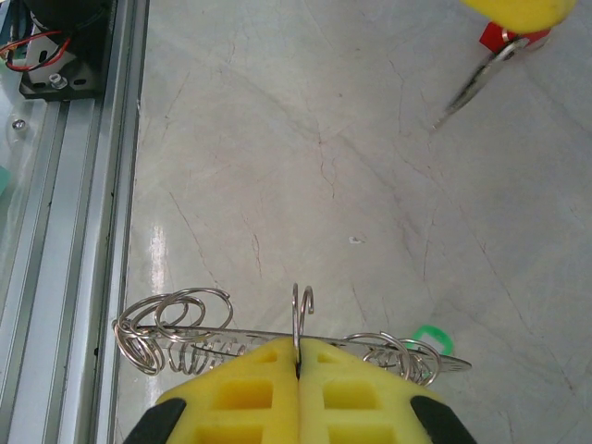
the surface at (311,203) depth (from camera) (metres)	0.28
camera distance difference the surface at (536,192) vs the surface at (307,347) (metres)	0.19
camera range gap the surface at (403,14) over the surface at (573,342) (metres)	0.13
